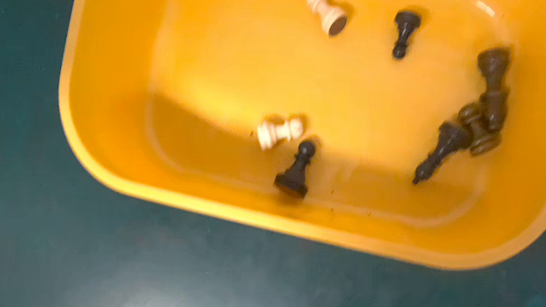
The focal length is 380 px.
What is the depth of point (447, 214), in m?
0.229
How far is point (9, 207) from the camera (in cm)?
26.9
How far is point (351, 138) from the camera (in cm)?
24.0
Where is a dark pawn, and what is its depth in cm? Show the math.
Location: (290, 181)
Opposite edges: (285, 193), (315, 152)
Size in the image = √((315 − 285)² + (193 − 152)²) = 51 px
Actual size ≈ 3.1 cm
Distance = focal length × actual size ÷ size in the image = 380 × 3.1 ÷ 51 = 23.1 cm
